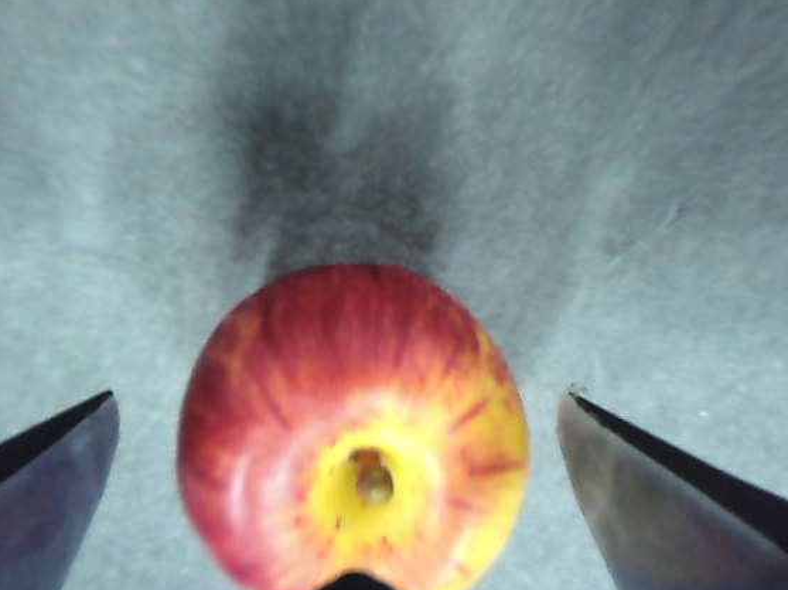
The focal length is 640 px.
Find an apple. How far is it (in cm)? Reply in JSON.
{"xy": [352, 432], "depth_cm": 11.4}
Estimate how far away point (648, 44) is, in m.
0.152
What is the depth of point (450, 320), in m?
0.123
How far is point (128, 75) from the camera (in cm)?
15.6
